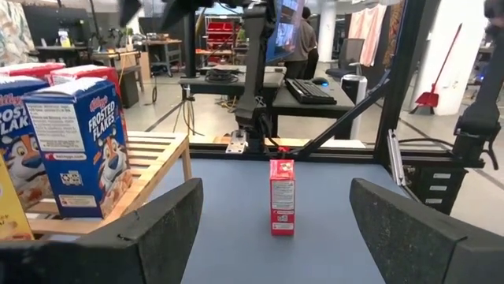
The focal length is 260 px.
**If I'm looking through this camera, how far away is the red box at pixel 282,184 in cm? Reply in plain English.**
In camera coordinates, the red box at pixel 282,184 has a depth of 41 centimeters.

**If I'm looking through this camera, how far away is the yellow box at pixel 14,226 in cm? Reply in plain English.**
In camera coordinates, the yellow box at pixel 14,226 has a depth of 18 centimeters.

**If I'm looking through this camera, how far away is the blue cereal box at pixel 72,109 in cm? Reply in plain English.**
In camera coordinates, the blue cereal box at pixel 72,109 has a depth of 20 centimeters.

